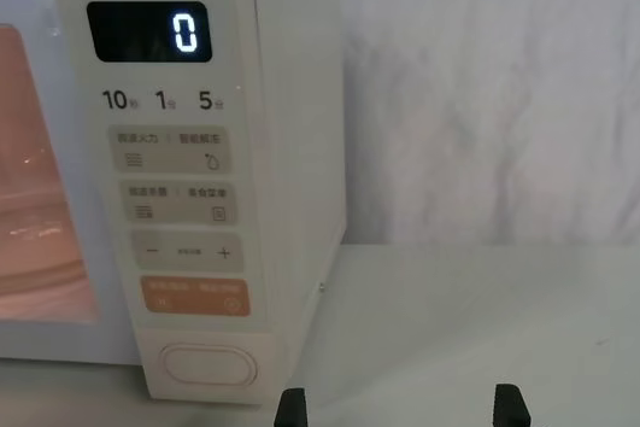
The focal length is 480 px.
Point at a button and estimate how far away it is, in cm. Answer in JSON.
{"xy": [210, 366], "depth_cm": 27.3}
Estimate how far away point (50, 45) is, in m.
0.206
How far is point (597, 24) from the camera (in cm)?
50.7
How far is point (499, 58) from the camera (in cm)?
52.6
